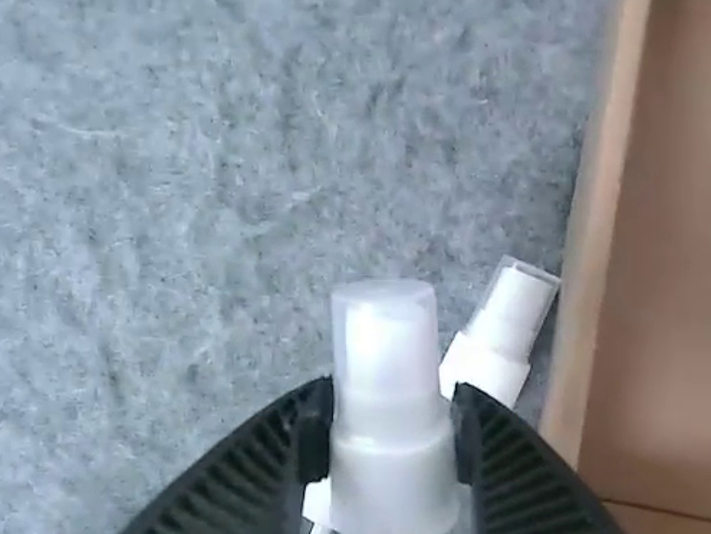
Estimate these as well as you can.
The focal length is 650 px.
(1) Find the real distance, not the image one, between the spot at pixel (142, 128) and the spot at pixel (509, 224).
Solution: 4.9 inches
(2) If I'm looking through this camera, how far away is the spot at pixel (276, 243)?
Solution: 8.4 inches
(3) If I'm looking through this camera, how far away is the spot at pixel (385, 417)?
Solution: 4.7 inches
(4) Please tell me the depth of the spot at pixel (142, 128) as seen from the camera.
Solution: 8.9 inches
(5) Give the depth of the spot at pixel (242, 220) relative to the camera.
Solution: 8.5 inches
(6) What's the distance from my viewpoint to the spot at pixel (356, 218)?
Solution: 8.2 inches
(7) For the log: distance between the spot at pixel (242, 220) and the spot at pixel (86, 382)?
Solution: 3.1 inches
(8) I need to know which of the spot at pixel (509, 224) and the spot at pixel (86, 382) is farther from the camera.
Solution: The spot at pixel (86, 382)
